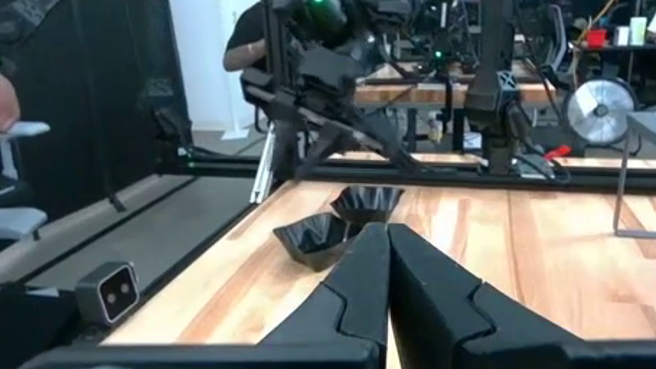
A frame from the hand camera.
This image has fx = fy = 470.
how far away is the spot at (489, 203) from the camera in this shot about 26.7 inches
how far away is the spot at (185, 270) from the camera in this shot about 22.1 inches
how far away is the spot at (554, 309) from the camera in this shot about 17.1 inches
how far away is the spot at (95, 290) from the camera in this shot about 17.1 inches
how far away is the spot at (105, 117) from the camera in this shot about 119.9 inches
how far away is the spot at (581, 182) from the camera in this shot about 27.3 inches
